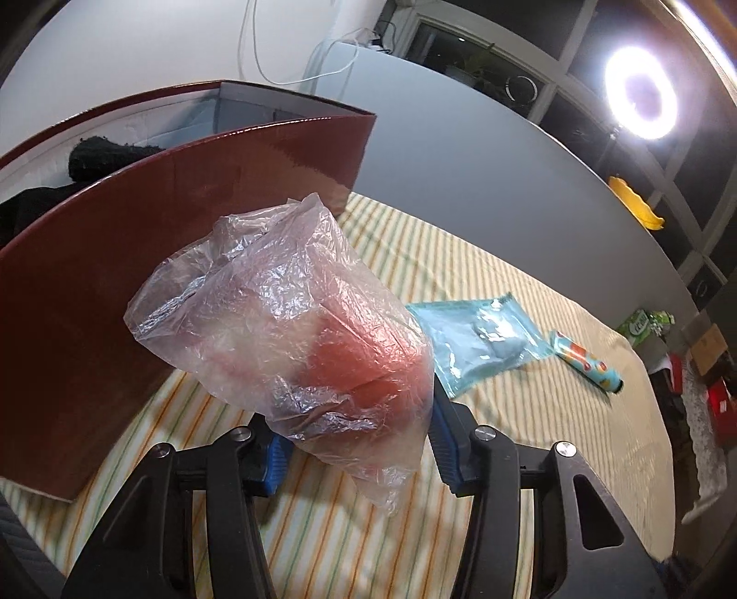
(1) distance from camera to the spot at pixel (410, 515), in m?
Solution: Estimated at 0.107 m.
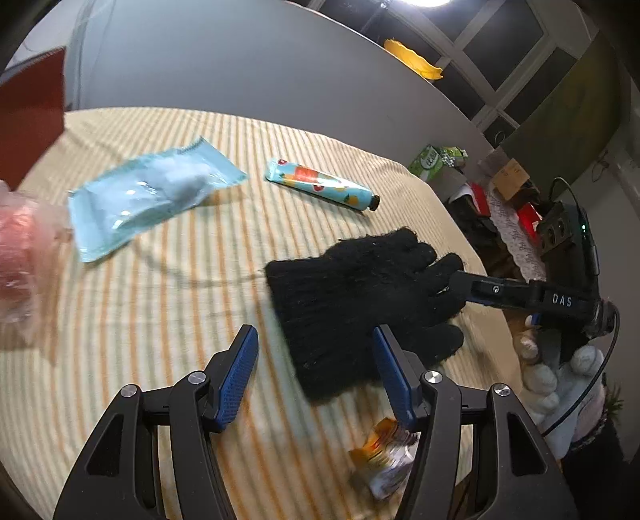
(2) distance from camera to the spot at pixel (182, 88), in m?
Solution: Estimated at 0.417 m.
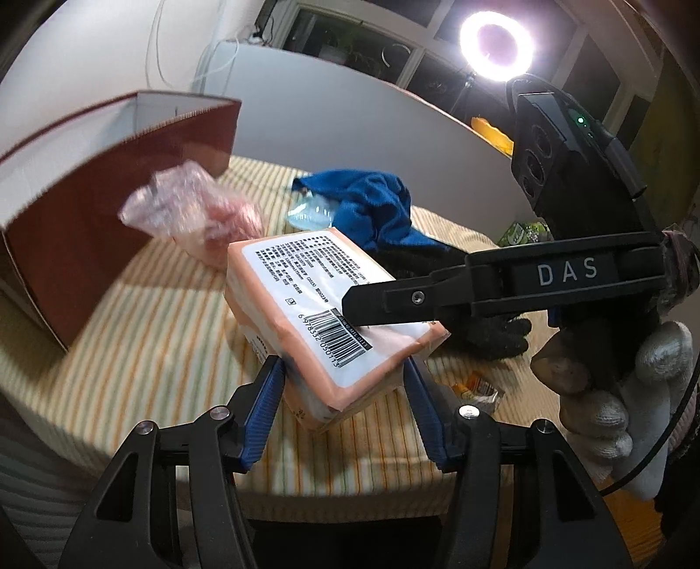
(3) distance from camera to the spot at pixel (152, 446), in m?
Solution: Estimated at 0.053 m.
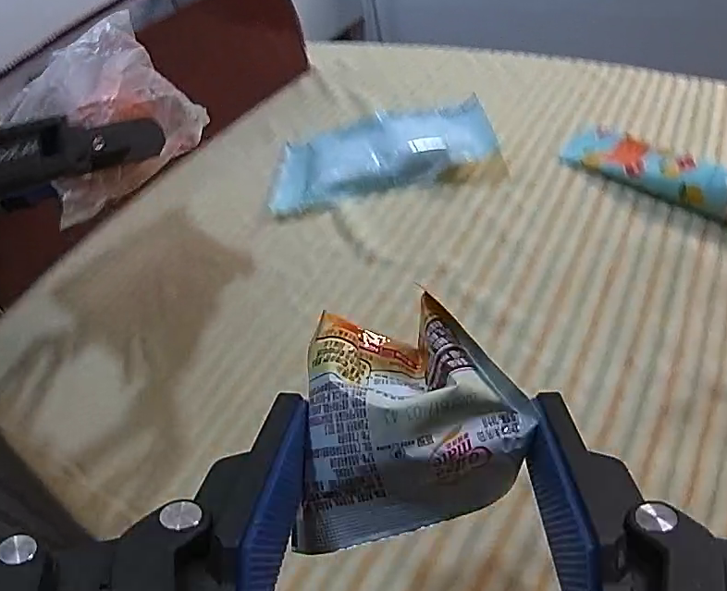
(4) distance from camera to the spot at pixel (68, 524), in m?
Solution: Estimated at 0.218 m.
